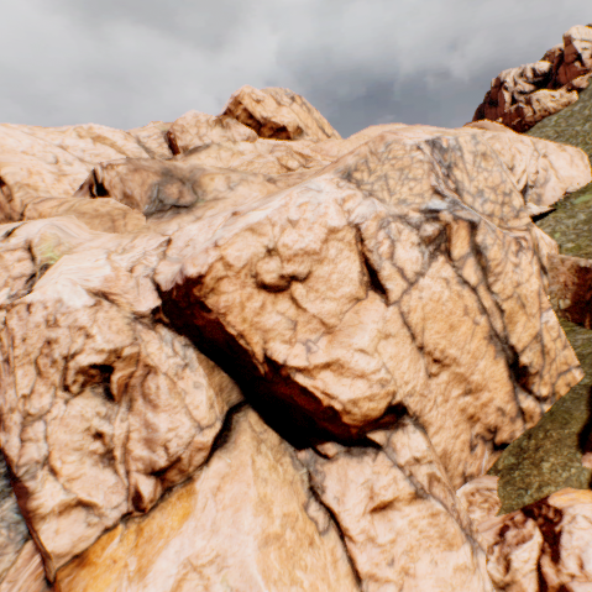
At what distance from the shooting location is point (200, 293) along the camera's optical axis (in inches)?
532

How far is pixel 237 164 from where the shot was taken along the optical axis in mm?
28031

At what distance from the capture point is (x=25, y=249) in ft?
64.4

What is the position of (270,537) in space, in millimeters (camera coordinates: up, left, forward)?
(-7686, 786, 12541)

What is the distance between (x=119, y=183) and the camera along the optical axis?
24509 mm

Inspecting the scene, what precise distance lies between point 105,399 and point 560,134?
2694 inches

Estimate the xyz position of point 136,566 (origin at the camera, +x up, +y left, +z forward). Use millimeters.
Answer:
(-8016, 4663, 11993)

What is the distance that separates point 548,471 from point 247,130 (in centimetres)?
3411

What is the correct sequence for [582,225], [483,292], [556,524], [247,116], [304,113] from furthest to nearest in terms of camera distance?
[304,113], [247,116], [582,225], [483,292], [556,524]

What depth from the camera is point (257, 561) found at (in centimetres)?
1197

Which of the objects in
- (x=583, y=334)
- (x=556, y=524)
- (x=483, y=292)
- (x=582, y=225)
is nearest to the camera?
(x=556, y=524)

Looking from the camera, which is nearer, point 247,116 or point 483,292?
point 483,292

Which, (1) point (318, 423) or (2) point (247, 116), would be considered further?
(2) point (247, 116)

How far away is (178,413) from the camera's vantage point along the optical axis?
13837 millimetres

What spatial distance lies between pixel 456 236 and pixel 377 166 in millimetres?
4888

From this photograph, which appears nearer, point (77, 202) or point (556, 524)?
point (556, 524)

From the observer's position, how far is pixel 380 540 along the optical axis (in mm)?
13140

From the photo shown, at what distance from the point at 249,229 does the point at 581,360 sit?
19.8m

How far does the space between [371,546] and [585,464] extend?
32.7 ft

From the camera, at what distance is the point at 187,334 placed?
1501cm

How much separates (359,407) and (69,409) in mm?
10022

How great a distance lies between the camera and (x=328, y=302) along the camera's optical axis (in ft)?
47.7

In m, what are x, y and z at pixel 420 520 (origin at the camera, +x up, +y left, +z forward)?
(-7.82, -4.36, 13.20)
